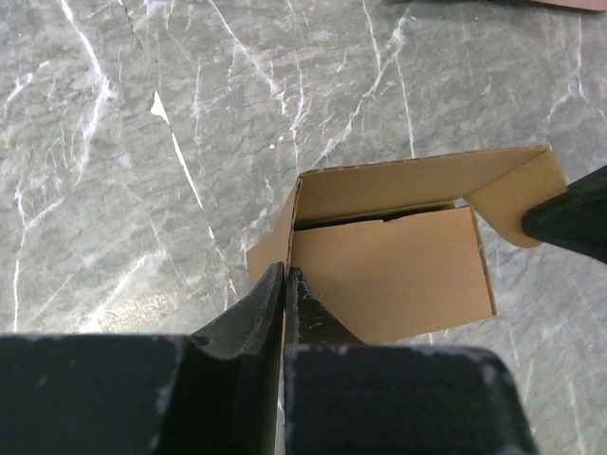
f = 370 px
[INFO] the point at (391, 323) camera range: 17.5 cm
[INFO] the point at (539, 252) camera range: 33.2 cm
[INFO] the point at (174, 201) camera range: 26.8 cm
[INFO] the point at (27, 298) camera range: 23.2 cm
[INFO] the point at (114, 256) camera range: 25.0 cm
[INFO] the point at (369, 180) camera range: 14.2 cm
